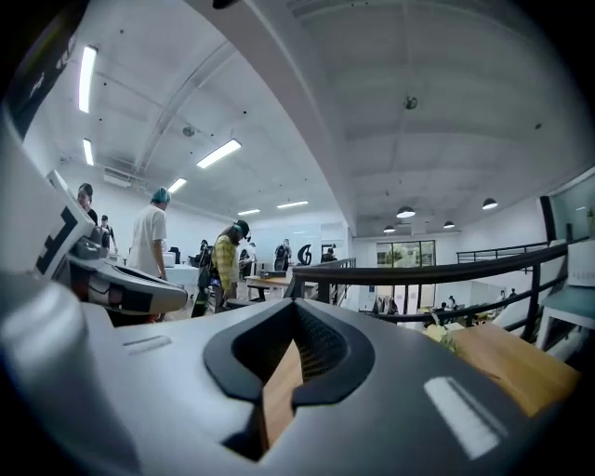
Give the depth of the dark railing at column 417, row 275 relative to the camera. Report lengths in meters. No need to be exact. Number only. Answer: 0.51
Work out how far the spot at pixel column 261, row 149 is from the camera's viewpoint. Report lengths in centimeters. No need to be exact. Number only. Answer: 332
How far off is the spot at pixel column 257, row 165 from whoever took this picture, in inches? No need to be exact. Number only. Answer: 159
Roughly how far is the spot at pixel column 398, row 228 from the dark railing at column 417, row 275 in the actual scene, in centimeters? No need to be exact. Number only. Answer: 660
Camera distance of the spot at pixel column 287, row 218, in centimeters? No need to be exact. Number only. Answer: 642
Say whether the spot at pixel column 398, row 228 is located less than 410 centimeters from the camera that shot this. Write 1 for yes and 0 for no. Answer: 0
